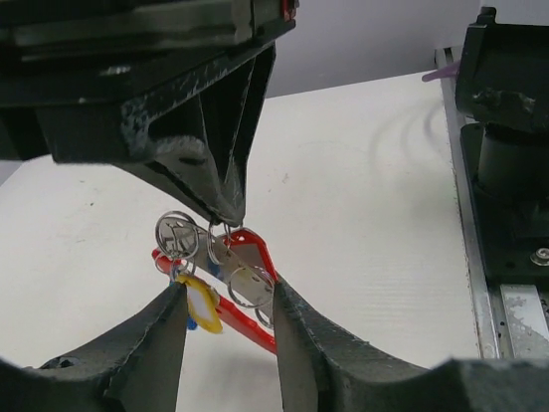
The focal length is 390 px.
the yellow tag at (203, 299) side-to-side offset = left: 1.4 cm
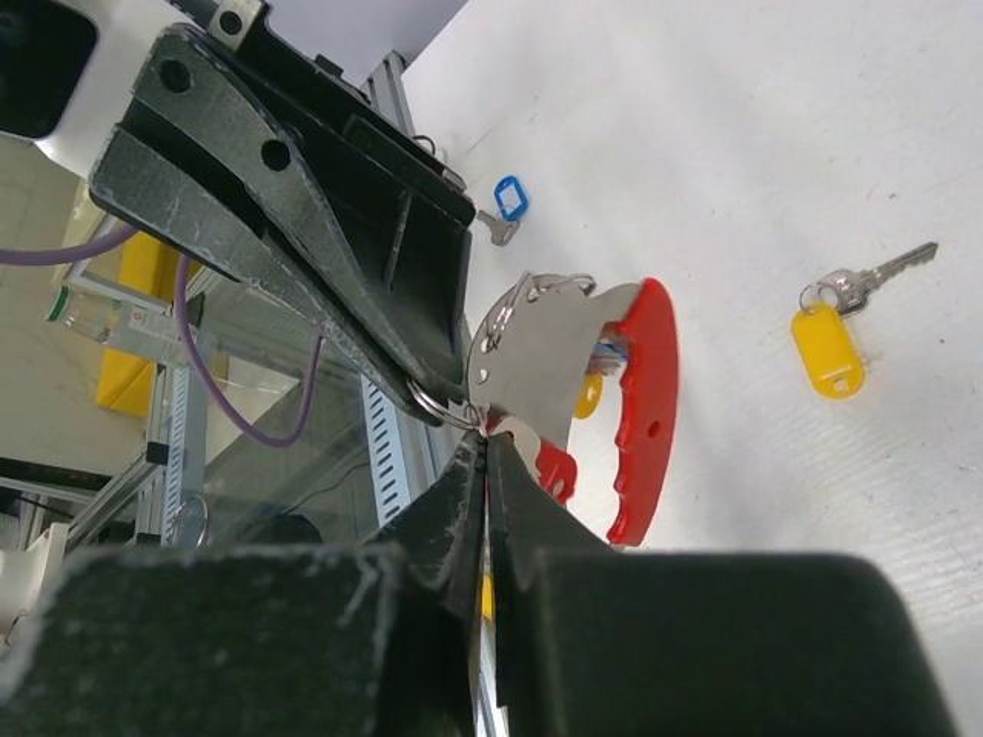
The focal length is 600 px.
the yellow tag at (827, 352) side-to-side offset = right: 15.4 cm
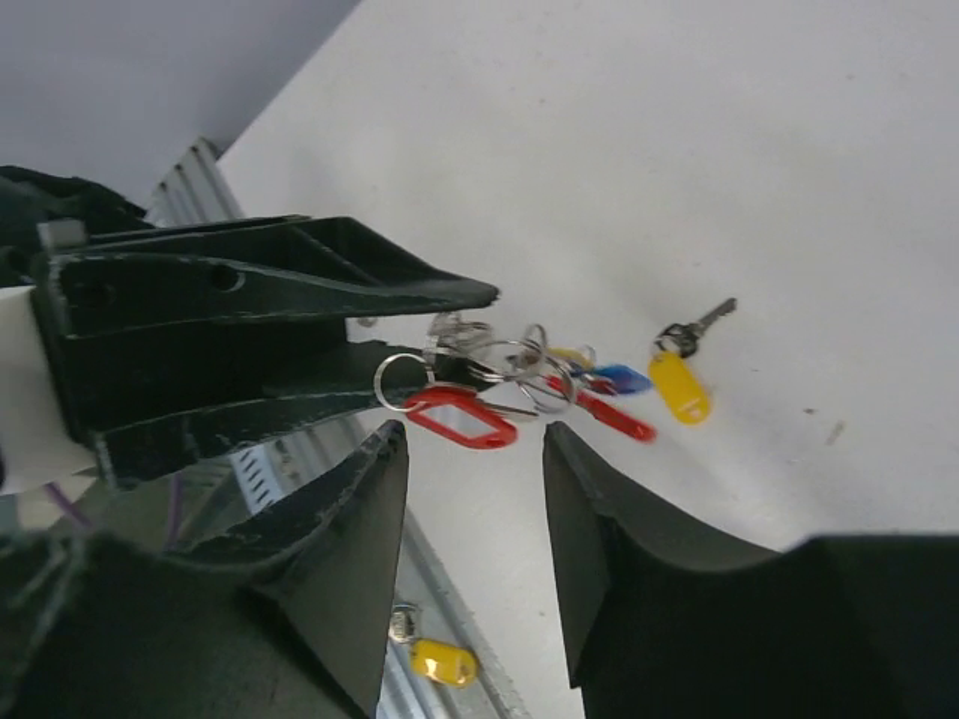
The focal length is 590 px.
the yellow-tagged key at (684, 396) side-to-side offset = right: 12.0 cm
